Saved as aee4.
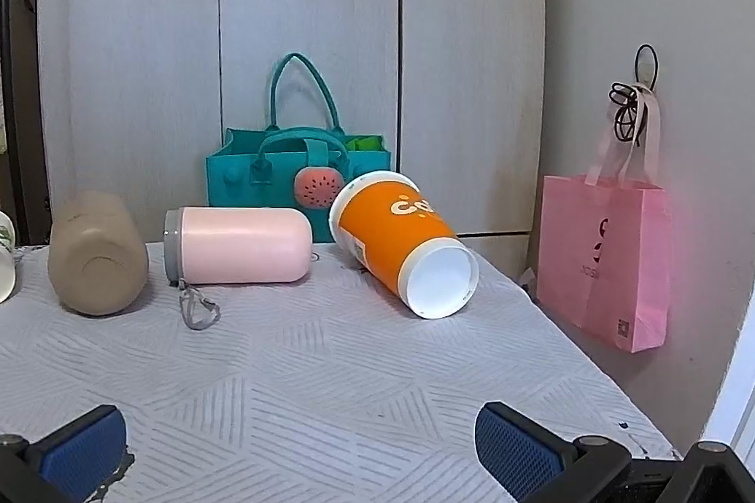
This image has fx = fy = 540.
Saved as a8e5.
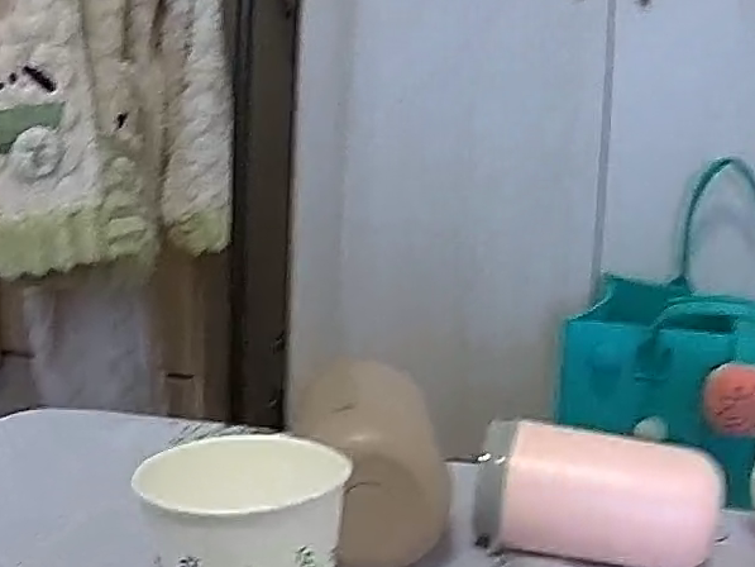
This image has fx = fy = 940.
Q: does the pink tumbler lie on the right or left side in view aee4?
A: left
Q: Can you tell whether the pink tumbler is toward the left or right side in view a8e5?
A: right
